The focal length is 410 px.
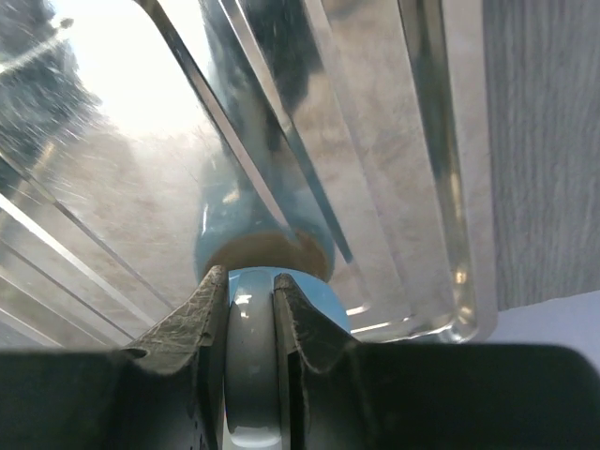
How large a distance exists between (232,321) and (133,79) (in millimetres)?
88

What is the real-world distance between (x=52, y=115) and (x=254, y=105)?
0.242 feet

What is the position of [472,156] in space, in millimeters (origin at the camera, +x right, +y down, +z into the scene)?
(63, -25, 157)

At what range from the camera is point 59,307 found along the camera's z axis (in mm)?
225

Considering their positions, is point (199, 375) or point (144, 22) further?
point (144, 22)

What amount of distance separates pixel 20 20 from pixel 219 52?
6.2 cm

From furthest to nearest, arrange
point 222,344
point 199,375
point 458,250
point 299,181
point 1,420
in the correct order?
point 458,250
point 299,181
point 222,344
point 199,375
point 1,420

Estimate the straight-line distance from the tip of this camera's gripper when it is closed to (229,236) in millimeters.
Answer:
49

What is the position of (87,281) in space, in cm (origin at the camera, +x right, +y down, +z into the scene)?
(-11.5, 3.1, 20.9)

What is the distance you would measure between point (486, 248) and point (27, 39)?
0.661 ft

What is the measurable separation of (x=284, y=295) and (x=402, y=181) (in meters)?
0.087

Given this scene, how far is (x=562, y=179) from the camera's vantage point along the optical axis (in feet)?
0.598

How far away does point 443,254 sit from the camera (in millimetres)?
211

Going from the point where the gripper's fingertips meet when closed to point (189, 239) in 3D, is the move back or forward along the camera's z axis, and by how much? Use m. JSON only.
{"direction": "forward", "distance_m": 0.043}

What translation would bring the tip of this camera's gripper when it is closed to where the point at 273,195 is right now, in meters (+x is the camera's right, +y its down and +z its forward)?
(0.006, -0.033, 0.028)

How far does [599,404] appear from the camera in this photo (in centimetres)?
3.4

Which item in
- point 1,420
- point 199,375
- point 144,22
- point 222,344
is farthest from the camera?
point 144,22

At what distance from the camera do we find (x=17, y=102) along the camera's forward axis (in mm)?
134

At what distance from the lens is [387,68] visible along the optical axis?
0.139 metres

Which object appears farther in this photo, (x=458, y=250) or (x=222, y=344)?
(x=458, y=250)

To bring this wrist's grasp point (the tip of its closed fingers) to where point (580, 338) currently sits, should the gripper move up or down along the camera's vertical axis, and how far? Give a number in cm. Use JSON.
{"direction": "down", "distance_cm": 5.3}

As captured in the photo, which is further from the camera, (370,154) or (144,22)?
(370,154)

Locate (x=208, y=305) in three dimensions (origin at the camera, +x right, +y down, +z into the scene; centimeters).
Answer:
(-2.4, 2.1, 10.3)

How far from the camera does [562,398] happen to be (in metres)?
0.033

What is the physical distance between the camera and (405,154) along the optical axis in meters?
0.164

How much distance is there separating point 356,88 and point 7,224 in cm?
16.5

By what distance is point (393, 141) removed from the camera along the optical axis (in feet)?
0.524
